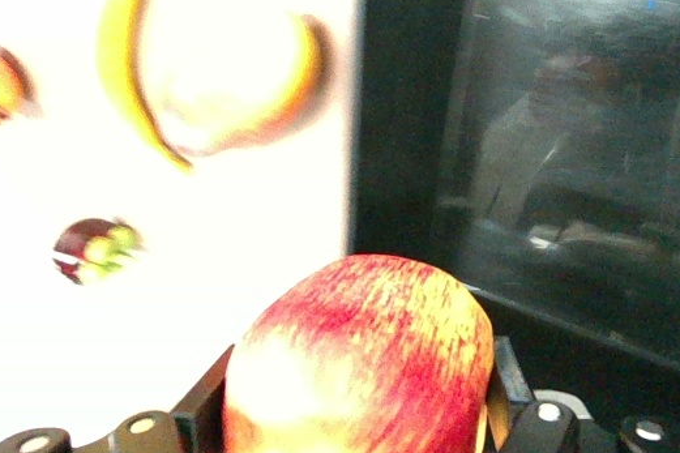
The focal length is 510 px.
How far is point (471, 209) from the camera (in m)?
0.290
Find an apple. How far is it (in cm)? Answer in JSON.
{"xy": [371, 358], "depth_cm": 11.3}
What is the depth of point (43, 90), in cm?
43.2
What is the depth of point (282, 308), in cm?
13.2
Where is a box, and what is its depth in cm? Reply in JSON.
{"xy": [606, 109], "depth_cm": 23.8}
